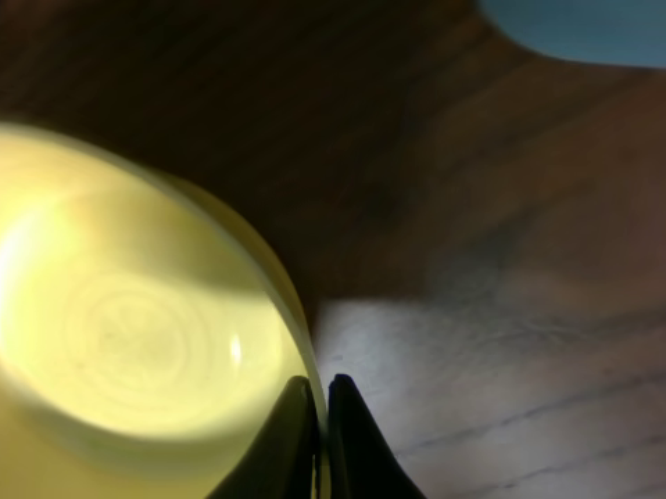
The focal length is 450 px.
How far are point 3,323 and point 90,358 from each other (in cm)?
2.5

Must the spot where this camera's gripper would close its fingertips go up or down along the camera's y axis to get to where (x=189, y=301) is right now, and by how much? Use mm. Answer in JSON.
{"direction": "up", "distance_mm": 20}

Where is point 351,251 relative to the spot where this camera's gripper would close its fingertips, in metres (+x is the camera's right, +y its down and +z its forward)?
(0.008, -0.034, 0.020)

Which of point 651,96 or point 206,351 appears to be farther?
point 206,351

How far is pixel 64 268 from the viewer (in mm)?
122

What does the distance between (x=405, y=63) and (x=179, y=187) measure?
2.46 inches

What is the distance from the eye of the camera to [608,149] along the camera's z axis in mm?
104

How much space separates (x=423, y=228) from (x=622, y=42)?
0.188 feet

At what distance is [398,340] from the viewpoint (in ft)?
0.398

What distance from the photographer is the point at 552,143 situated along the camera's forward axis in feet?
0.342

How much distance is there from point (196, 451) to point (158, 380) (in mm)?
24

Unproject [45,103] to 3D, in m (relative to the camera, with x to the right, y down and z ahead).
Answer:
(-0.072, -0.037, 0.109)

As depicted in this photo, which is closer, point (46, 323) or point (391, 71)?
point (391, 71)

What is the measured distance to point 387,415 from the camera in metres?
0.128

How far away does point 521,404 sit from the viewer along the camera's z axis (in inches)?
4.89

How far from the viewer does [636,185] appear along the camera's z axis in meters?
0.106

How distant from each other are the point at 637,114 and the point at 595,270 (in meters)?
0.037

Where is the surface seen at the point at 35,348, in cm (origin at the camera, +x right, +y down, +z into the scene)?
(-8.6, 2.9, 12.6)

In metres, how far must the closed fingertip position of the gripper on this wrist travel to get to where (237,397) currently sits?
0.042

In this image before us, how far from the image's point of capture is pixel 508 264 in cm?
11.3

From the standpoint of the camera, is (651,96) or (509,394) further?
(509,394)

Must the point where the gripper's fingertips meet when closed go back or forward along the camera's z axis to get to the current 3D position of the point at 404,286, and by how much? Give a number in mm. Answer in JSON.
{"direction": "forward", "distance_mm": 22}

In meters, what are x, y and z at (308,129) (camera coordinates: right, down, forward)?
(-0.006, -0.029, 0.107)

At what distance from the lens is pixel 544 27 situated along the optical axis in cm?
9.7

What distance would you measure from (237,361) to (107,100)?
0.076 metres
